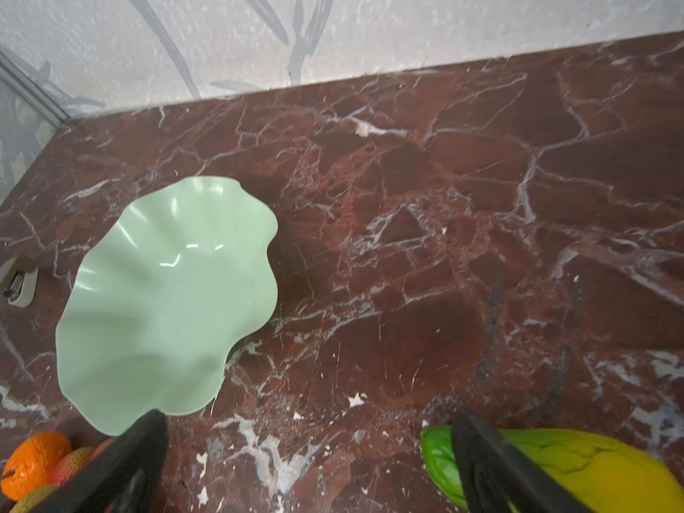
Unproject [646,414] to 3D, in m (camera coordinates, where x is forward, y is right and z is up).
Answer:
(0.209, 0.191, -0.093)

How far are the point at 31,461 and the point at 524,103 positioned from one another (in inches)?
22.72

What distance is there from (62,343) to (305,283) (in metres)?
0.23

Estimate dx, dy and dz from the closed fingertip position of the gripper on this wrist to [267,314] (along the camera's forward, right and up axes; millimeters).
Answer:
(124, -45, 9)

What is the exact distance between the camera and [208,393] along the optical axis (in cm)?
20.0

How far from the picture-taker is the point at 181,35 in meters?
0.43

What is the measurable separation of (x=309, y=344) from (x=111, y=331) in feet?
0.66

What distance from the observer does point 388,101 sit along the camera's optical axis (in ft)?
1.27

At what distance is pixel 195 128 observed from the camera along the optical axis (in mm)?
448

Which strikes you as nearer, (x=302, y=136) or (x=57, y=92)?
(x=302, y=136)

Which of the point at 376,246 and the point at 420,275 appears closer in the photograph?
the point at 420,275

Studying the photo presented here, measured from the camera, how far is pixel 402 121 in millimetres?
365

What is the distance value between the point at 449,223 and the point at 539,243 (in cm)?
7.2

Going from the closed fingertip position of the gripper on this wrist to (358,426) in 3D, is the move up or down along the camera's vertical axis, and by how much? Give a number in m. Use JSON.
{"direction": "down", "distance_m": 0.073}

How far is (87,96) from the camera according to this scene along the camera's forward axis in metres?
0.55

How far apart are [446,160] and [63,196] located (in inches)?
23.50

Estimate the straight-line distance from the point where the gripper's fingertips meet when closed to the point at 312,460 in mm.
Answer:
160

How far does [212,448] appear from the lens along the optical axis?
234 mm

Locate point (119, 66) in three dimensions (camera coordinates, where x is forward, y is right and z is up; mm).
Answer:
(488, -412, 330)

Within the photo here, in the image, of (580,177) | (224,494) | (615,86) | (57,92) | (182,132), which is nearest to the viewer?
(224,494)

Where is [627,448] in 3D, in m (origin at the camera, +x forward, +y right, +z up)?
(0.176, 0.152, -0.097)

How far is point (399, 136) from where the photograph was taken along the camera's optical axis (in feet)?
1.17

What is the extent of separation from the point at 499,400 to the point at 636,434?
2.90 inches

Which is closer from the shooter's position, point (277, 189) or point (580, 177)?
point (580, 177)

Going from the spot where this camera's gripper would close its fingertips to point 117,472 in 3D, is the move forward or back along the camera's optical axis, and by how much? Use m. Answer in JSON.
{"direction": "back", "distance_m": 0.029}

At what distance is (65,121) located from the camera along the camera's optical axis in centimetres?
56.1

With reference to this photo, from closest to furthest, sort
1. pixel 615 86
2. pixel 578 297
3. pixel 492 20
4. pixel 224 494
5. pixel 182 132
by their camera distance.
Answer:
pixel 224 494, pixel 578 297, pixel 615 86, pixel 492 20, pixel 182 132
